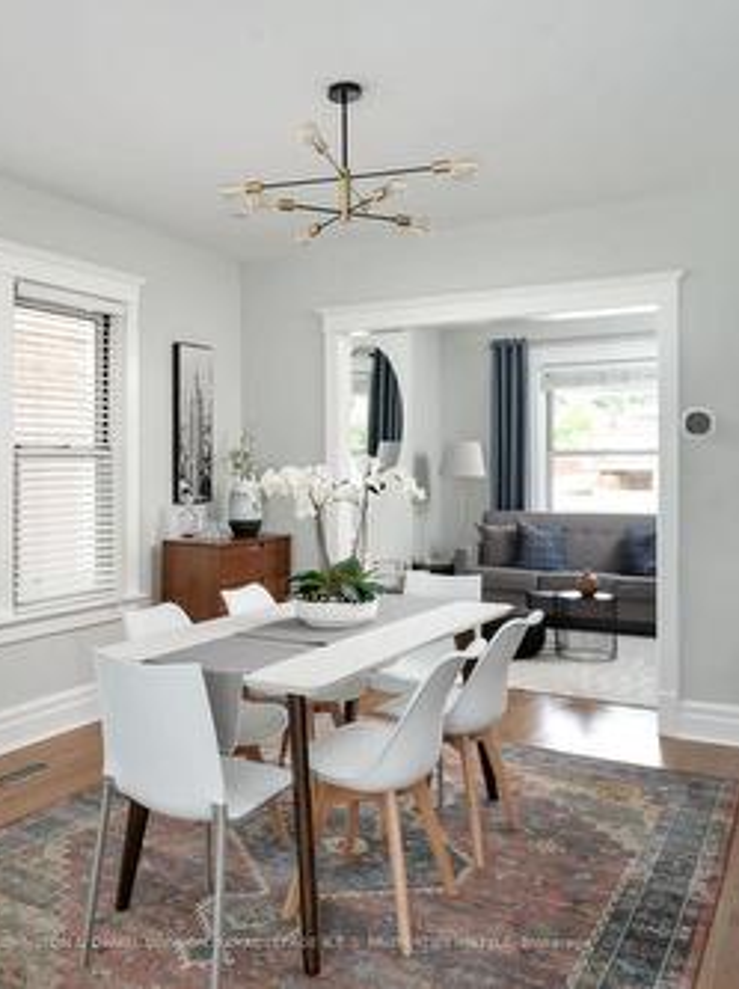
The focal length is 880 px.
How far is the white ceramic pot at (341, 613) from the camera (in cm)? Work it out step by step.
Edges: (294, 615), (378, 613)
True span: about 30.2 cm
Apparent span = sqrt((378 - 294)^2 + (615 - 613)^2) = 84 px
Depth = focal length * true span / apparent span = 880 * 30.2 / 84 = 316.4 cm
